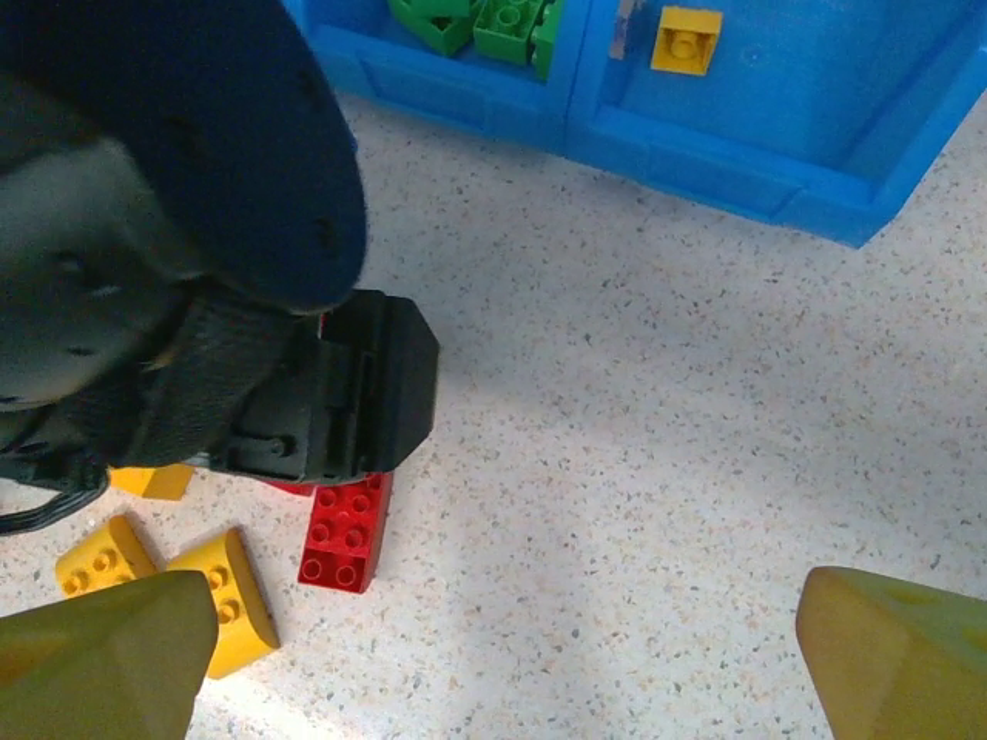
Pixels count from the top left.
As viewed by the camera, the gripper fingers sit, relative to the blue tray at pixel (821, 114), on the left.
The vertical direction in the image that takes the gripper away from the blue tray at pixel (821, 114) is down.
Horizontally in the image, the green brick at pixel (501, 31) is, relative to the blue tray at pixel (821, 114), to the left.
